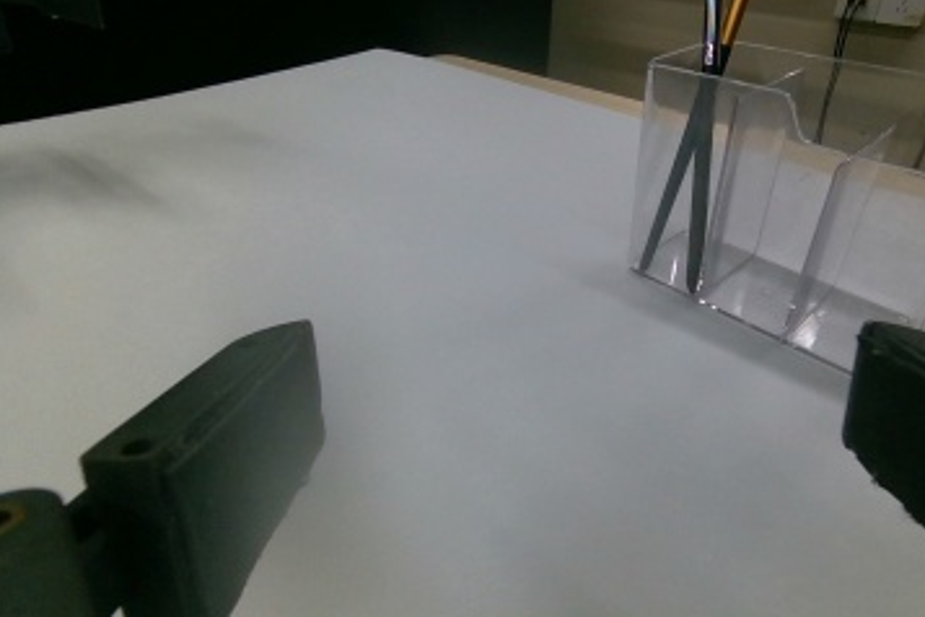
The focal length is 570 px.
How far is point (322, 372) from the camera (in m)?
0.224
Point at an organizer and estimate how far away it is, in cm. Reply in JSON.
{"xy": [856, 255], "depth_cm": 19.7}
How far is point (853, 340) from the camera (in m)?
0.212
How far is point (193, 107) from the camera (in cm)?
49.2
